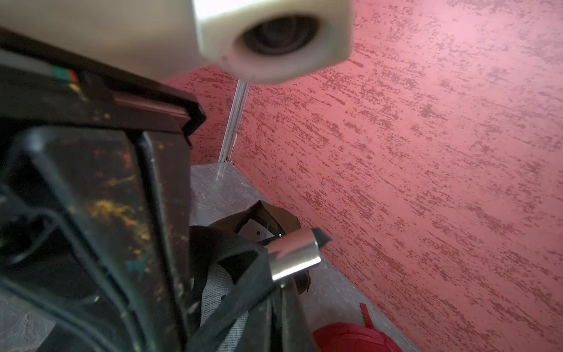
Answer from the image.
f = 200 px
> Work out how far the spot at x=285, y=95 is from the camera's viewpoint.
[A] 49.5 inches
[B] 25.1 inches
[C] 35.2 inches
[B]
> Work out how far the spot at x=424, y=140 is from the camera's viewpoint.
[A] 16.1 inches
[B] 33.9 inches
[A]
> Work out how far the spot at x=303, y=166 is from the camera's viewpoint.
[A] 15.3 inches
[B] 24.5 inches
[B]
> Work out how far the spot at x=344, y=77 is from the camera's viewpoint.
[A] 163.1 inches
[B] 19.8 inches
[C] 40.0 inches
[D] 80.8 inches
[B]
> Work out how far the spot at x=436, y=121 is from the camera's viewpoint.
[A] 9.3 inches
[B] 15.5 inches
[B]
> Work out how far the spot at x=182, y=112 is from the camera's viewpoint.
[A] 4.0 inches
[B] 2.5 inches
[A]
